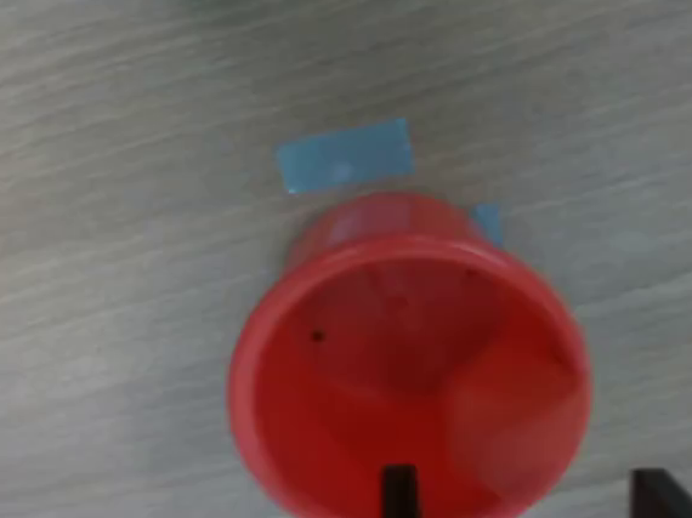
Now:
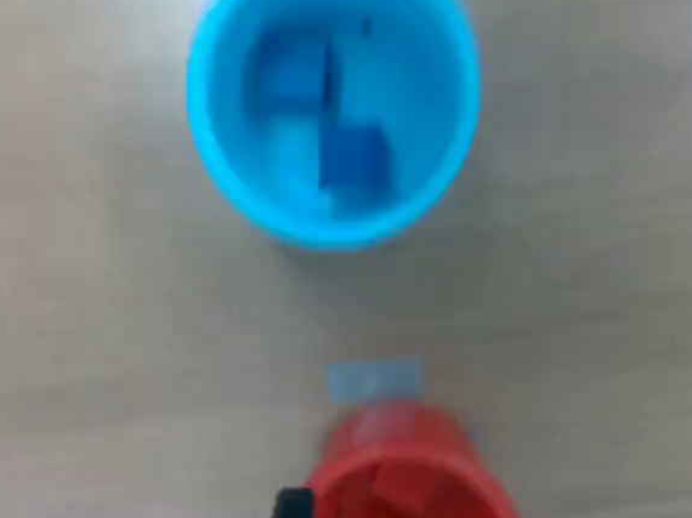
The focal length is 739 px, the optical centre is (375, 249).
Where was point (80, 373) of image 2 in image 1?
out of view
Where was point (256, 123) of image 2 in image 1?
out of view
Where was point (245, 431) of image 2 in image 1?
[179, 257]
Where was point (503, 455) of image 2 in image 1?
[532, 240]
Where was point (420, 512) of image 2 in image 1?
[430, 328]
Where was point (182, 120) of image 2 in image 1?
out of view
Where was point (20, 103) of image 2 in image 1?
out of view
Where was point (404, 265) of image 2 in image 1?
out of view
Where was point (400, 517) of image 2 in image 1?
[404, 338]
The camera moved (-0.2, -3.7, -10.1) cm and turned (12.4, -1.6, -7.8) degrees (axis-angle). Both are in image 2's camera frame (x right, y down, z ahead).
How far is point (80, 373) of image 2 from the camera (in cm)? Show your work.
In image 1: out of view, so can't triangulate
Depth by eye ≈ 34.9 cm
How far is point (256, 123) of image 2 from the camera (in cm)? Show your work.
In image 1: out of view, so can't triangulate
Depth by eye ≈ 30.9 cm
